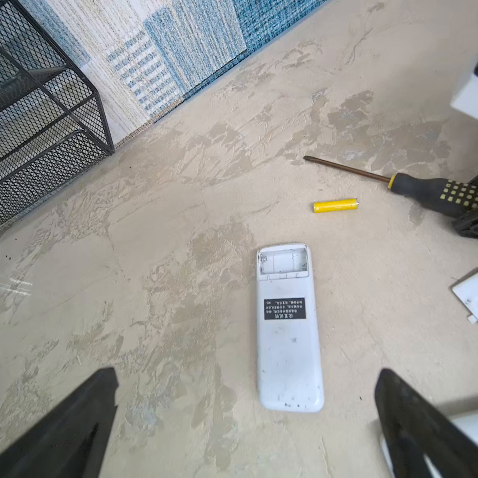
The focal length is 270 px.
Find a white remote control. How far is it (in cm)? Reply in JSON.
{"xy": [291, 389], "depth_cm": 21.5}
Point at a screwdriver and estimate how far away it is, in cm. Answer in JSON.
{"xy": [447, 196], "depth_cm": 22.7}
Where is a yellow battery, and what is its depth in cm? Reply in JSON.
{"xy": [344, 204], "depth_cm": 27.0}
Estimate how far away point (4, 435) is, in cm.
30.3
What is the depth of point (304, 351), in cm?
22.2
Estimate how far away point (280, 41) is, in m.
0.417
